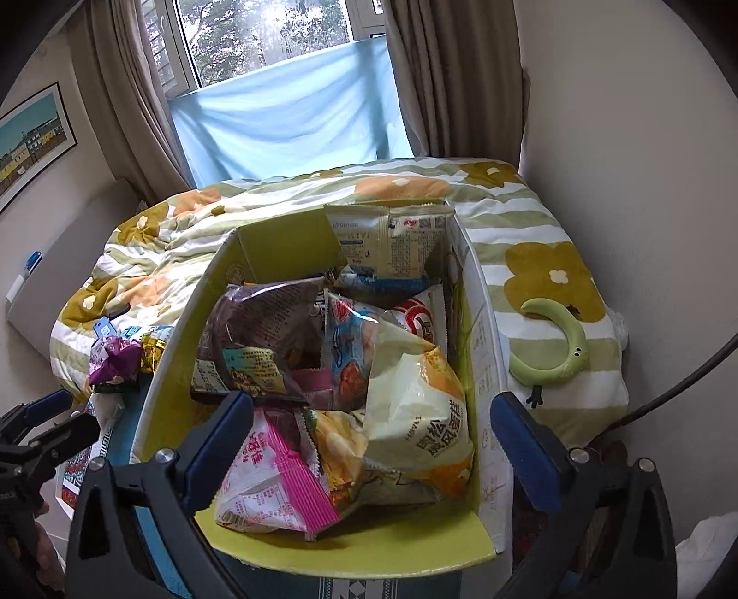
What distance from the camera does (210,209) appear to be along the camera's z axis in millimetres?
976

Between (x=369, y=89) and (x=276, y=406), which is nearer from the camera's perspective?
(x=276, y=406)

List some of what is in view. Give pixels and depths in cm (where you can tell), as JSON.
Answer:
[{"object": "purple packet", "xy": [114, 362]}, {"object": "pink packet", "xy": [268, 478]}, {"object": "green crescent toy", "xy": [576, 345], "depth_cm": 41.4}, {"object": "wall", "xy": [621, 138]}, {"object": "yellow-green cardboard box", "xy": [295, 560]}, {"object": "cream-yellow cake packet", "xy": [414, 406]}]

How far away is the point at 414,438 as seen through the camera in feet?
0.44

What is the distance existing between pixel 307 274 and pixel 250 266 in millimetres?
71

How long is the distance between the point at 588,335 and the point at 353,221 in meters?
0.50

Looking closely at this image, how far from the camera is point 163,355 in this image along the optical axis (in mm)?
182

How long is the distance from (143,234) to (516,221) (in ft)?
4.69

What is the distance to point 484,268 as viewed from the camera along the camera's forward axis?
1.957 feet

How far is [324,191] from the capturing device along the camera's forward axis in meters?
0.89

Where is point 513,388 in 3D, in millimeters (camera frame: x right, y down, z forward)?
(240, 124, 420)

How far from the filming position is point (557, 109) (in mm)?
586

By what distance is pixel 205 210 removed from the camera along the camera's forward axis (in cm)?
98.2

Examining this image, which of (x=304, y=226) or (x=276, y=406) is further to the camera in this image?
(x=304, y=226)

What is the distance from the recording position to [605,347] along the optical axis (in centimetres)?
41.2

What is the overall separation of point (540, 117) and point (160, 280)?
153.7 cm

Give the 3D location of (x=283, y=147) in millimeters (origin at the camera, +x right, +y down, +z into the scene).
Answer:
(-435, -843, 1202)

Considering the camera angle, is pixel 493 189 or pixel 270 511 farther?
pixel 493 189
